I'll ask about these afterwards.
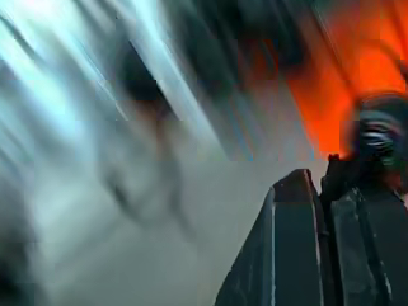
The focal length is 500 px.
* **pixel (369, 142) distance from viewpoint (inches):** 3
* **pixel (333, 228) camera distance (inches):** 3
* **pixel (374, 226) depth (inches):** 3
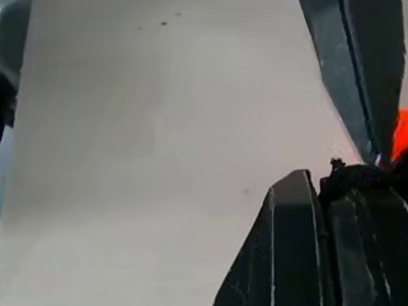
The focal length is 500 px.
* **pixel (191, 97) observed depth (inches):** 9
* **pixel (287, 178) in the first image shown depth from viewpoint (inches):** 3
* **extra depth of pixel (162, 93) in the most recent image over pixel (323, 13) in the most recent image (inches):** 6
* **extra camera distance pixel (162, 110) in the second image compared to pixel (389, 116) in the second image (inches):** 6
